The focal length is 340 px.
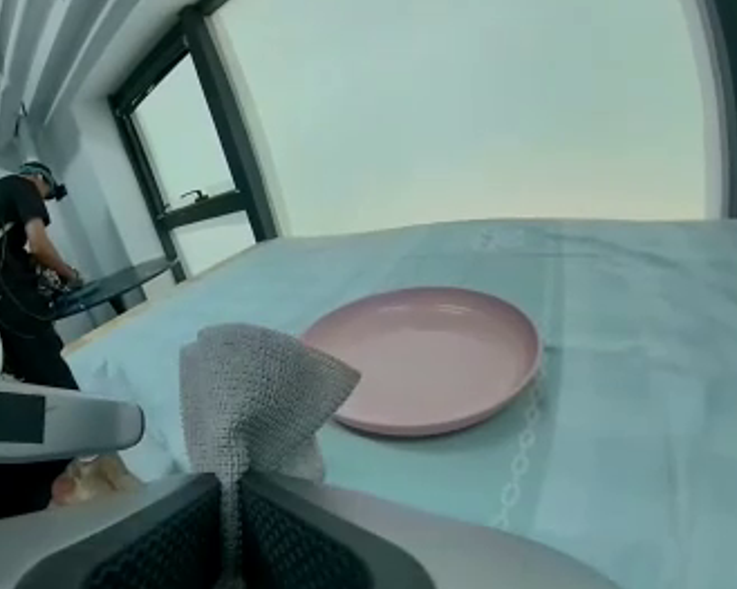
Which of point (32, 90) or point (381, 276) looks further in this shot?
point (32, 90)

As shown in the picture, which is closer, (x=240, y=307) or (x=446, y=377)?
(x=446, y=377)

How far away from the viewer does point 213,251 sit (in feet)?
5.95

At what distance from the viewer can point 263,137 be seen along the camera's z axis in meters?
1.37

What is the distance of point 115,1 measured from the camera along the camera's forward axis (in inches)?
34.86

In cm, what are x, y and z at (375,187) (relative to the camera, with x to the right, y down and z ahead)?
(3.7, -39.4, 127.0)

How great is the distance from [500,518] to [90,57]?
2121 millimetres

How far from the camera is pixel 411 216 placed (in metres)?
1.26

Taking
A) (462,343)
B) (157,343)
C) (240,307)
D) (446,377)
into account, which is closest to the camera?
(446,377)

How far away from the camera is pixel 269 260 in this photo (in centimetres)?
87.2

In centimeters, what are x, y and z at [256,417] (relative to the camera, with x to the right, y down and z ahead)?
(-3.5, 4.2, 10.5)

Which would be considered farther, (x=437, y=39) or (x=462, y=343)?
(x=437, y=39)

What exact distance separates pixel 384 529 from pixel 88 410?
12.1 centimetres

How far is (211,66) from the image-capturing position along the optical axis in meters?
1.21

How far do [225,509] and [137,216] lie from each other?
7.445 ft

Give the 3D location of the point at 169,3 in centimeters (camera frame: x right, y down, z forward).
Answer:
(-68.9, -123.8, 98.2)

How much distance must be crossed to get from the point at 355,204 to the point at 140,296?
4.737 feet

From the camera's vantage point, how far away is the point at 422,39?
963 mm

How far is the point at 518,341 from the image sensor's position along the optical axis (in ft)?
1.19

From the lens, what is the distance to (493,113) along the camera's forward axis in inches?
39.07

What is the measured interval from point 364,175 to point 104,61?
1406mm

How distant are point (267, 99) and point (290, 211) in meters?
0.50

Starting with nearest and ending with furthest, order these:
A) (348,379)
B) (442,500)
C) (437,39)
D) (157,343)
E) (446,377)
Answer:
1. (348,379)
2. (442,500)
3. (446,377)
4. (157,343)
5. (437,39)
